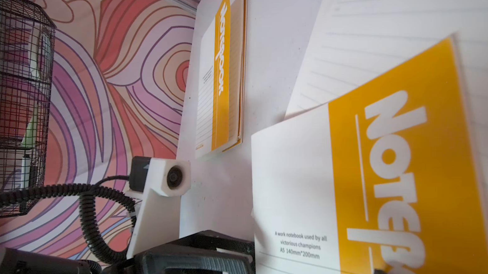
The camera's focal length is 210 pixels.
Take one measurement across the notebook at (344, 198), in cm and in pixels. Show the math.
Real size ≈ 14.9 cm
Edge pixels: (253, 204), (480, 191)
Size in pixels = √((480 − 253)² + (204 − 191)²) = 227 px
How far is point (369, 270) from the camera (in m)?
0.106
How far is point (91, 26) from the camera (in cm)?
51.0
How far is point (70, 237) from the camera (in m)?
0.550
